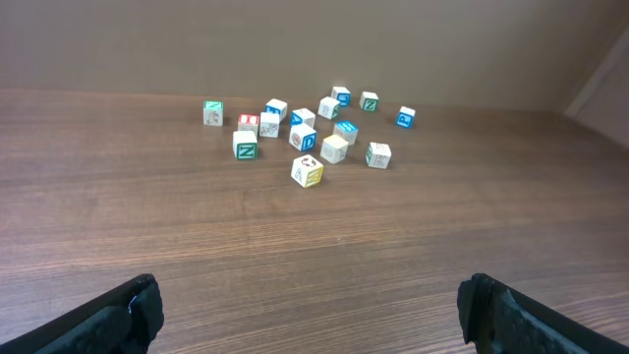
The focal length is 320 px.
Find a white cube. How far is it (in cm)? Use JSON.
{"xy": [378, 151], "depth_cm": 49.5}
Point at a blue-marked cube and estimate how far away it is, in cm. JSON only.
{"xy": [302, 138], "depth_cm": 49.6}
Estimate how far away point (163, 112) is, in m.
0.528
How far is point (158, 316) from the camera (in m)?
0.095
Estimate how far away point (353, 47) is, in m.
0.633
